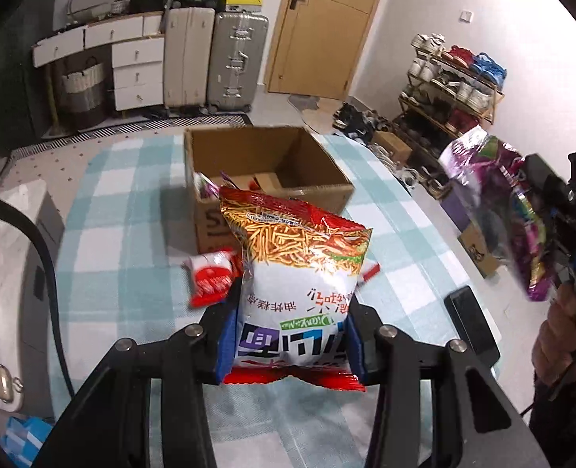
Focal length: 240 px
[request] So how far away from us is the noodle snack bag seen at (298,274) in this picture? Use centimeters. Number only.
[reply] 9.0
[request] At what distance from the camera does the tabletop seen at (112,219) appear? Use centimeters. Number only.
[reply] 31.8
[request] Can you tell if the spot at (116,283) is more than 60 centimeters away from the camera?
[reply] No
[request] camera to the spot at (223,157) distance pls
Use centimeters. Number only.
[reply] 38.3
